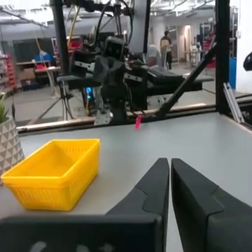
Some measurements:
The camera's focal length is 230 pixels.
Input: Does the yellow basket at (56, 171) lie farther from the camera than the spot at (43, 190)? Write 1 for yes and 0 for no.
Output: 1
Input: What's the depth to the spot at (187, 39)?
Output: 374.1cm
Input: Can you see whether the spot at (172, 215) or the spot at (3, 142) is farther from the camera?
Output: The spot at (3, 142)
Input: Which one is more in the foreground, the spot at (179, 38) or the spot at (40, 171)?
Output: The spot at (40, 171)
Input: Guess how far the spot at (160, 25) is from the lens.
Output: 371.3cm
